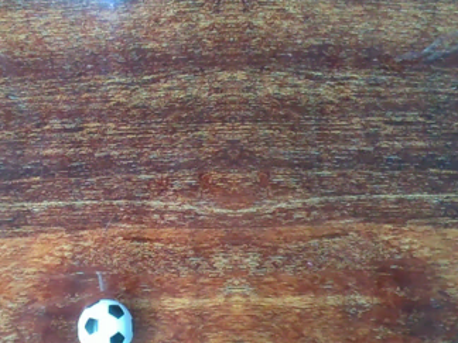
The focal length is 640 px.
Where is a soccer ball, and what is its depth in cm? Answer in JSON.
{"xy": [105, 319], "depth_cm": 39.2}
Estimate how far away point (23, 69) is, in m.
0.42
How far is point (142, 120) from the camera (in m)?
0.42
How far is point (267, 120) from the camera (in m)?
0.43
